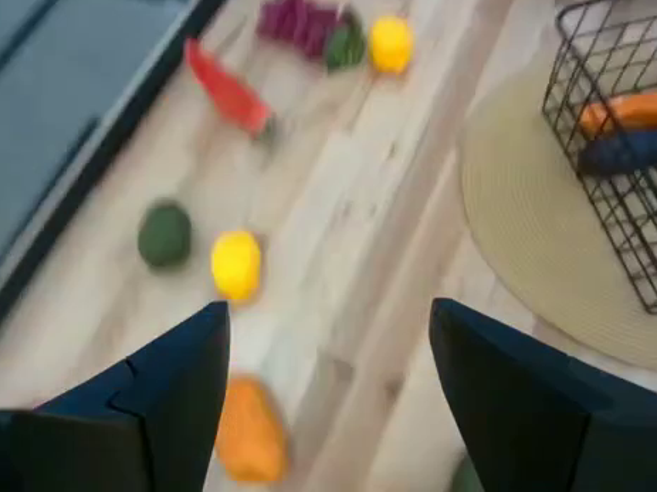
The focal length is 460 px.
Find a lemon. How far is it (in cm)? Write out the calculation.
Location: (390, 31)
Opposite edges: (390, 16), (390, 73)
Apparent size = 73 - 16 = 57 px
True size: about 6.3 cm
Distance = focal length * true size / apparent size = 460 * 6.3 / 57 = 50.8 cm
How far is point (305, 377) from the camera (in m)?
0.44
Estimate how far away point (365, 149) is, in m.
0.52
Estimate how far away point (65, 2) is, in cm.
196.8
